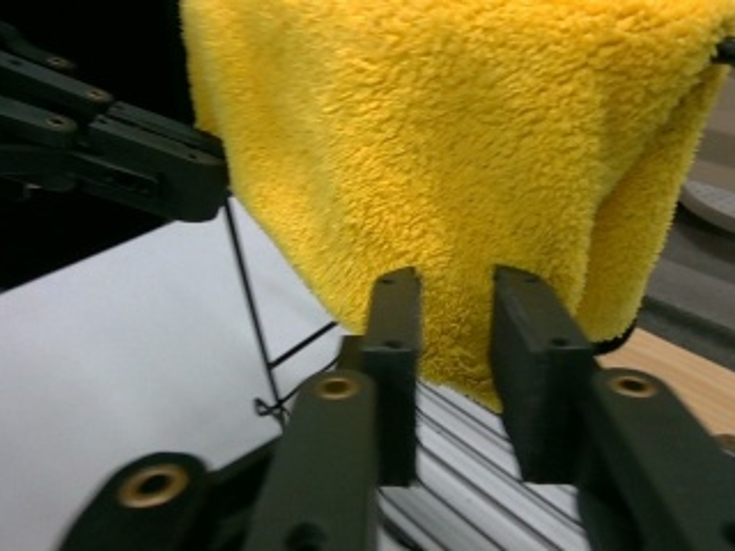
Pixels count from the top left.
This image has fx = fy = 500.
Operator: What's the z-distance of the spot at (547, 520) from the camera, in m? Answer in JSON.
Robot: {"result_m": 0.277}
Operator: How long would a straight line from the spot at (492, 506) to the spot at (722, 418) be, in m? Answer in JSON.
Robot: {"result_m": 0.191}
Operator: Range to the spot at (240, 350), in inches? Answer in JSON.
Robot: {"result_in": 15.9}
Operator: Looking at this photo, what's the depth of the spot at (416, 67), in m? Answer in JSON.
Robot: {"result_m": 0.110}
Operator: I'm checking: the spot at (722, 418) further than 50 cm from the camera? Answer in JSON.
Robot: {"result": false}
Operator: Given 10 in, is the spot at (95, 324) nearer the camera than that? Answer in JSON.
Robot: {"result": false}
